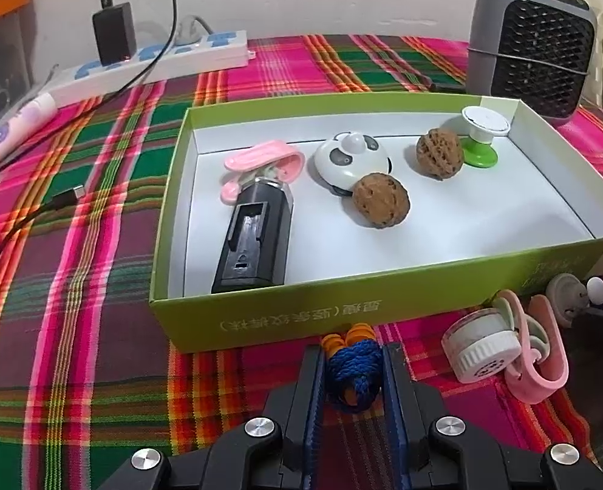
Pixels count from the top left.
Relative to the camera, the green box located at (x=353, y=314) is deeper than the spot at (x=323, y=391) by 36 millimetres.
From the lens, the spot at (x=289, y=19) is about 490 millimetres away.
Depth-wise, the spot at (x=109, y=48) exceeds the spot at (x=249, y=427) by 255 millimetres.
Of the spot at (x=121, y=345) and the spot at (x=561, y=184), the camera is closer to the spot at (x=121, y=345).
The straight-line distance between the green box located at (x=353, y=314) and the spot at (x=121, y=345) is 99 millimetres.
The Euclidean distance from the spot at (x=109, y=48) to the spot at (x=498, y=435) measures 463 millimetres.
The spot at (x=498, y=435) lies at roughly 111 millimetres from the camera.
